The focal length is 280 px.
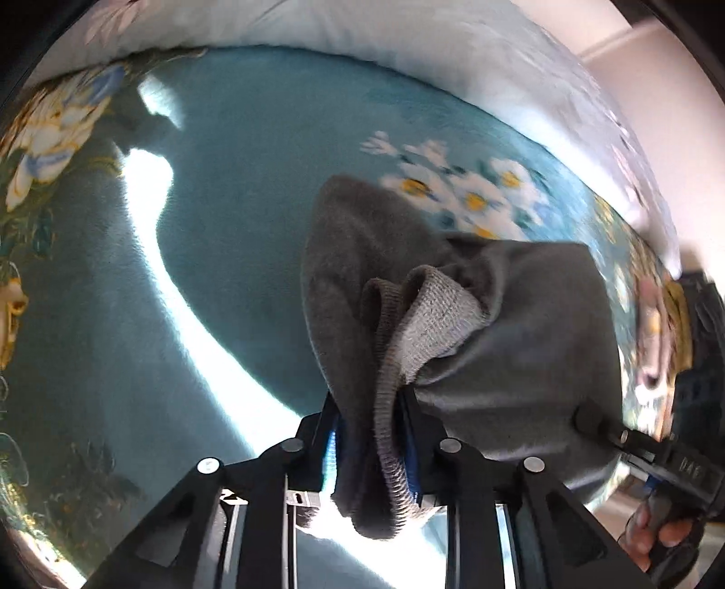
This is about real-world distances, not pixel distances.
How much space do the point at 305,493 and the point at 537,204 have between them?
1.124 feet

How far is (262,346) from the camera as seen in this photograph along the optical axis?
0.150 meters

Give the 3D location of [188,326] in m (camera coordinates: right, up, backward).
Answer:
(-0.101, -0.007, -0.137)

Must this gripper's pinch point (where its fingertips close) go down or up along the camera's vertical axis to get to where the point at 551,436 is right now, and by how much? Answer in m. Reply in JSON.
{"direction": "down", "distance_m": 0.042}

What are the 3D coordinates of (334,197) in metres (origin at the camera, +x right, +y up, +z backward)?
(-0.018, 0.070, -0.154)

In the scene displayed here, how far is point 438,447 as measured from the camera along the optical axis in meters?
0.075

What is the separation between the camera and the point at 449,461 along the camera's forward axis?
0.070 metres

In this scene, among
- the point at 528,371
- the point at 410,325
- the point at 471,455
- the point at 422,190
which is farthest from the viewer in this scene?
the point at 422,190

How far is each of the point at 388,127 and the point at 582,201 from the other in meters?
0.355

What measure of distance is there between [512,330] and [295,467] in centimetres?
13.7

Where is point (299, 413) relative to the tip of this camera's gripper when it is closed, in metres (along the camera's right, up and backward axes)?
(-0.039, -0.024, -0.026)

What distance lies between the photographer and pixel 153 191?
0.451ft

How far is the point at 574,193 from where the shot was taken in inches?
12.22

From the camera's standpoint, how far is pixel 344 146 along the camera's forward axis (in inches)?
7.56

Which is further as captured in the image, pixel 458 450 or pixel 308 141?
pixel 308 141

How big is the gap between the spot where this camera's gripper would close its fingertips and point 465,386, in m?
0.057

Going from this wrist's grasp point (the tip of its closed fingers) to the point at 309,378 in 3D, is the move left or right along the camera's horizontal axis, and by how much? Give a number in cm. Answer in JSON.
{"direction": "left", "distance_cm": 3.2}

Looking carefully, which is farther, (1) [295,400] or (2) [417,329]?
(1) [295,400]

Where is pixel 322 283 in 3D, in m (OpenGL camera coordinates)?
(-0.019, 0.015, -0.128)

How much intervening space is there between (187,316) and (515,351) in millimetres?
194

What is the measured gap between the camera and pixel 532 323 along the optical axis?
0.150m

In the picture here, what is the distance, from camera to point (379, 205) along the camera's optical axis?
0.163 m

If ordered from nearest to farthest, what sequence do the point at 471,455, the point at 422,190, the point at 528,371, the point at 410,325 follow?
the point at 471,455 → the point at 410,325 → the point at 528,371 → the point at 422,190

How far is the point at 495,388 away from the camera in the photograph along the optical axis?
143 millimetres

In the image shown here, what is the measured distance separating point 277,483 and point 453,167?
270 millimetres

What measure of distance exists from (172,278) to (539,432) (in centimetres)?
24.2

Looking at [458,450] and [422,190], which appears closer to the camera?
[458,450]
